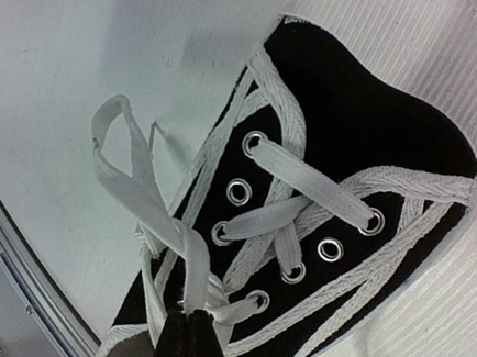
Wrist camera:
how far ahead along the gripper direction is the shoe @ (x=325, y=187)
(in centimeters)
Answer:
2.2 cm
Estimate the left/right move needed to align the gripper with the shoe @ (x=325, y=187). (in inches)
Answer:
1.4 in right
